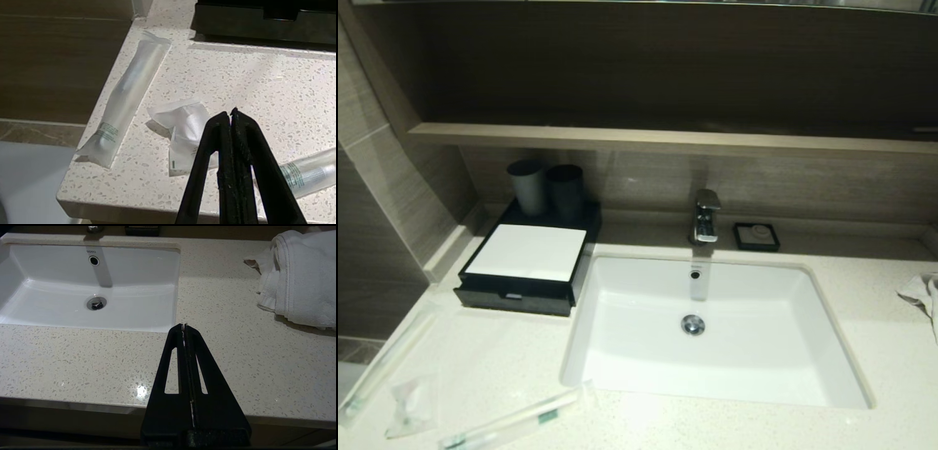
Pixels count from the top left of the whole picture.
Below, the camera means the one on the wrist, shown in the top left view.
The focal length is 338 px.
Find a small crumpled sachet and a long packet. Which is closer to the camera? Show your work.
Small crumpled sachet: at (181, 131), depth ≈ 33.7 cm
Long packet: at (125, 98), depth ≈ 37.2 cm
Depths: 33.7 < 37.2
Closer: small crumpled sachet
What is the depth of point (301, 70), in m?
0.42
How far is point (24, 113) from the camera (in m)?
0.71
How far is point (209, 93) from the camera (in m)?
0.40
